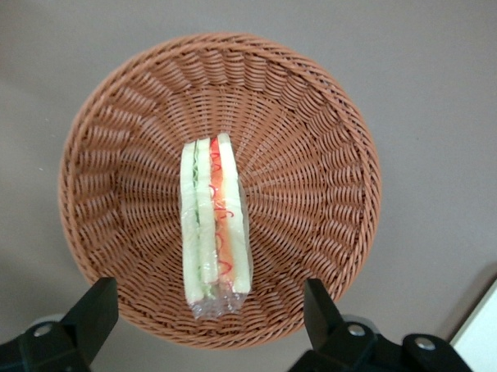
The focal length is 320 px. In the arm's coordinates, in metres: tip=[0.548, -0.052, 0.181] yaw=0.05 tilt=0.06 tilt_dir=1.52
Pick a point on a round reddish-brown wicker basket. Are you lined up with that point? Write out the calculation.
Round reddish-brown wicker basket: pixel (111, 145)
Where the gripper would land: (219, 242)
Error right in the picture ≈ -0.109 m
Error up in the picture ≈ 0.073 m
Picture right, in the arm's axes = (cos(yaw), sin(yaw)) = (cos(0.05), sin(0.05)) = (0.999, 0.050)
Picture up, in the arm's axes = (-sin(yaw), cos(yaw)) = (-0.050, 0.999)
Move = error right × picture right + error up × picture up = -0.109 × (0.999, 0.050) + 0.073 × (-0.050, 0.999) = (-0.113, 0.067) m
New position = tip + move = (0.548, -0.052) + (-0.113, 0.067) = (0.435, 0.015) m
Length of the move = √((-0.113)² + 0.067²) = 0.131 m
Lined up (within 0.02 m)? 0.131 ≥ 0.02, so no
